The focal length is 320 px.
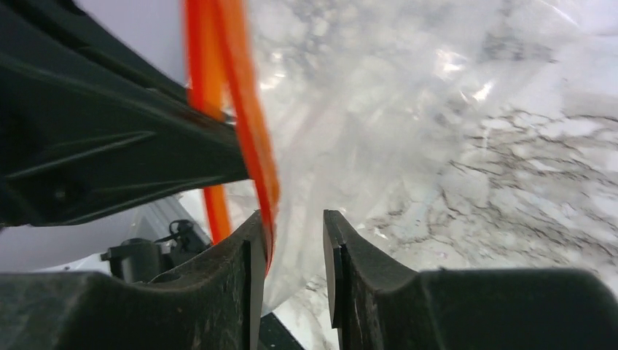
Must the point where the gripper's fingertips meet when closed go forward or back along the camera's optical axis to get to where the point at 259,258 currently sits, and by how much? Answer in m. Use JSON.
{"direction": "back", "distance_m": 0.021}

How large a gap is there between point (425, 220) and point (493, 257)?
64 millimetres

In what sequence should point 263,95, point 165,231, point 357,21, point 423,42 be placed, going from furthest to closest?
point 165,231, point 263,95, point 357,21, point 423,42

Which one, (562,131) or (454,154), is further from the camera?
(454,154)

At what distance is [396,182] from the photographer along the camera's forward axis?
32.1cm

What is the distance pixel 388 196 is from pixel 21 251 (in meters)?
0.684

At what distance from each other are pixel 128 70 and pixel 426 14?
0.995 feet

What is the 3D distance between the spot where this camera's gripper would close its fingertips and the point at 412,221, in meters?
0.191

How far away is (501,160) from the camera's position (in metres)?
0.263

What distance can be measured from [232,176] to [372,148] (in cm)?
24.9

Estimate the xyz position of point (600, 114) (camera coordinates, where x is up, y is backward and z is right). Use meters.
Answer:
(0.045, -0.225, 0.208)

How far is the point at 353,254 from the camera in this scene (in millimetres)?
90

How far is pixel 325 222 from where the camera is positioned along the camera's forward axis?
0.136m

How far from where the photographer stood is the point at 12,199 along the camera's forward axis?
0.104 meters

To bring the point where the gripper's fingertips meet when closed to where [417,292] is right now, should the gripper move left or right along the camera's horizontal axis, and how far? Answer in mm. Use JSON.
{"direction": "right", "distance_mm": 20}

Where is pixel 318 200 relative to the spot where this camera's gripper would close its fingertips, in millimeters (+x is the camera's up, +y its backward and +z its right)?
(-10, -233, 16)

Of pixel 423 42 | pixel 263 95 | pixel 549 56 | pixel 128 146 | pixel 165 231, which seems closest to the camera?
pixel 128 146

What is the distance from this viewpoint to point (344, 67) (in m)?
0.373

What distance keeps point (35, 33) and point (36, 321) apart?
96 millimetres

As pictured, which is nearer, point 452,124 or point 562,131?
point 562,131

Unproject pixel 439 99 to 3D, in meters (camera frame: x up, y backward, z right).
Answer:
(0.074, -0.299, 0.122)

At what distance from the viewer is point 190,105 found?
0.106 m

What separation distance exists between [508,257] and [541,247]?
24 millimetres

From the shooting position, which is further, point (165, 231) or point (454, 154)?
point (165, 231)

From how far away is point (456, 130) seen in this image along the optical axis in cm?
28.8

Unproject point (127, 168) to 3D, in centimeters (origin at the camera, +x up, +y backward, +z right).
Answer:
(0.3, -11.2, -6.5)

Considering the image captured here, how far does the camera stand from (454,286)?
3.3cm
